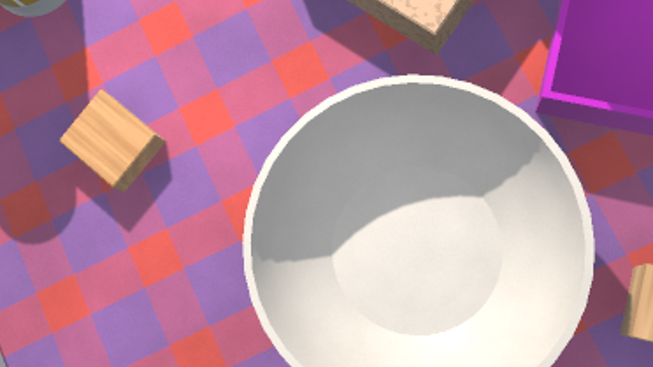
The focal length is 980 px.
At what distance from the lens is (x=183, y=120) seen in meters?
0.413

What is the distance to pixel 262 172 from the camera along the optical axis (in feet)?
1.200

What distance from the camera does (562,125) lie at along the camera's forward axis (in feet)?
1.290

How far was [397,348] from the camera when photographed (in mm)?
382

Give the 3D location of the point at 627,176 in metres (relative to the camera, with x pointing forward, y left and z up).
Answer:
(0.388, -0.116, 0.003)

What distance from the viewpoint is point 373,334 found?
0.385 metres

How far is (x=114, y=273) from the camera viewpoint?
1.338 feet

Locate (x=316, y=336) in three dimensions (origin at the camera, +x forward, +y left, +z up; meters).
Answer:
(0.375, 0.004, -0.058)

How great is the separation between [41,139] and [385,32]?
156mm

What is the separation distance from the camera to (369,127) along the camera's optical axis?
0.384 metres

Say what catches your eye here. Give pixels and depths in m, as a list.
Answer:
- bowl (418, 248): 0.390 m
- block (111, 141): 0.399 m

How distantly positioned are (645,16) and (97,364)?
0.261 meters

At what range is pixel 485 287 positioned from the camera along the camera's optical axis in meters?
0.385
